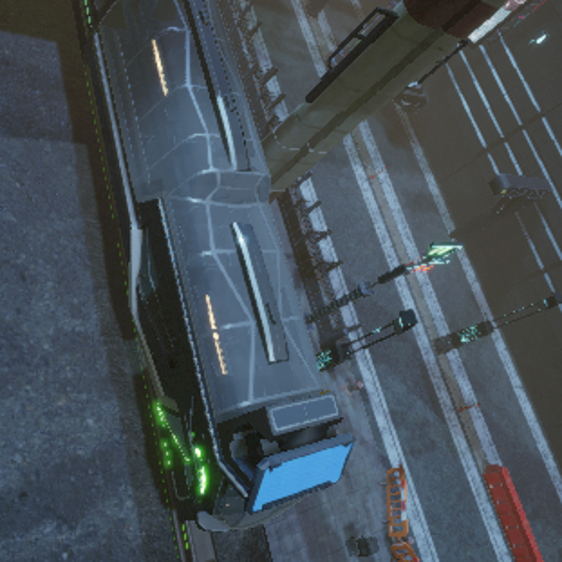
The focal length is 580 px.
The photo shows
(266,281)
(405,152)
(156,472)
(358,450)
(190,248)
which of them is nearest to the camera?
(266,281)

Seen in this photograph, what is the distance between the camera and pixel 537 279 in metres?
24.9

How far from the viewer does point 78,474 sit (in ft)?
49.2

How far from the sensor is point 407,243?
82.5ft

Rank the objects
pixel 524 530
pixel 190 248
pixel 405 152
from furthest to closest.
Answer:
pixel 405 152 → pixel 524 530 → pixel 190 248

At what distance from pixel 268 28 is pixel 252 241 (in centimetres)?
1597

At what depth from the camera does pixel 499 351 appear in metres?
25.9

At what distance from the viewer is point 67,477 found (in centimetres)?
1480

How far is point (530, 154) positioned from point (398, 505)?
15.4m

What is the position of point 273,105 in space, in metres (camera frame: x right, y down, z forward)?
(-0.31, -7.12, 22.67)

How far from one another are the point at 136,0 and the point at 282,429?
1305 cm

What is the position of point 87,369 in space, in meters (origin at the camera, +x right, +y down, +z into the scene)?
(-5.32, 2.35, 16.06)

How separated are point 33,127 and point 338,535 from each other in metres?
15.4

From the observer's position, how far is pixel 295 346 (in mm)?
13459

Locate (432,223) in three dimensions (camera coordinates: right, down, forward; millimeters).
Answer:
(7040, -2801, 26933)

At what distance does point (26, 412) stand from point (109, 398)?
2176 millimetres

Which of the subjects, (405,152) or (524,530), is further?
(405,152)

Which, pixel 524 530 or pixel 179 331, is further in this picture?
pixel 524 530

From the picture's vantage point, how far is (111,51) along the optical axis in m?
17.4

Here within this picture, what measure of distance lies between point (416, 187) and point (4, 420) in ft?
66.0

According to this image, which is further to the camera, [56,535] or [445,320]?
[445,320]

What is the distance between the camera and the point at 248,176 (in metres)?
18.3

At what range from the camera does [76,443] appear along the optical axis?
49.9ft
